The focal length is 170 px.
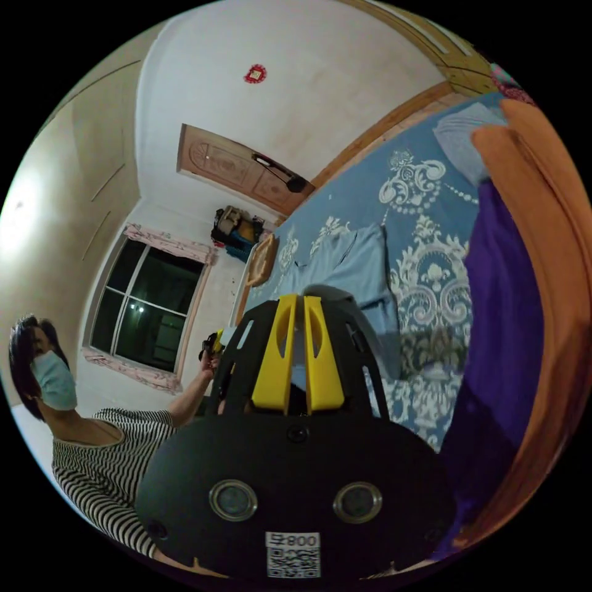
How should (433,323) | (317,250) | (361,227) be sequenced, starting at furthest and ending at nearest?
1. (317,250)
2. (361,227)
3. (433,323)

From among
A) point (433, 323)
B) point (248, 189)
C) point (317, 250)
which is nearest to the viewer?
point (433, 323)

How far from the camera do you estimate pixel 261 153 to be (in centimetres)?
199.6

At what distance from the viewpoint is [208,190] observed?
8.908ft

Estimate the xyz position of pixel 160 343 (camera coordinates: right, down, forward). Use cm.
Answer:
(-298.9, 88.0, 300.4)

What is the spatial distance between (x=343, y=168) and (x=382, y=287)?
2422 millimetres

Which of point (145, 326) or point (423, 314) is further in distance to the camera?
point (145, 326)

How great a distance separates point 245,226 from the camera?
10.887ft

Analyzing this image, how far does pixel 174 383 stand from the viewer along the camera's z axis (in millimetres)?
2734

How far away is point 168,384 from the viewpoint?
262.3cm

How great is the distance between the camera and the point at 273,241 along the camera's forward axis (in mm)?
1266

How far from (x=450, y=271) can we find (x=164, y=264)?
4544 millimetres

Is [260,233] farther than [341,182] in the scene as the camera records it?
Yes

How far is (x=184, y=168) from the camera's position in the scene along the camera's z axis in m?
2.24

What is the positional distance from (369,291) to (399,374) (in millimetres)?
237

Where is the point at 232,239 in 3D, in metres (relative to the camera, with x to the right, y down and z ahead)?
(-1.369, -1.310, 3.313)

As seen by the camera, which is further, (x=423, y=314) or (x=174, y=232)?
(x=174, y=232)

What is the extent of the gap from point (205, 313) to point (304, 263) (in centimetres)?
324.1

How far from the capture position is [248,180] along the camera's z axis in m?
2.57

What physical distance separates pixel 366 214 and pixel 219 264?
371.7cm

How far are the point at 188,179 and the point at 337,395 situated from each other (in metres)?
3.97

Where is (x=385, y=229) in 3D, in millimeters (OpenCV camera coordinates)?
(270, -226, 470)

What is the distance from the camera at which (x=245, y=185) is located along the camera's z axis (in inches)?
105.44
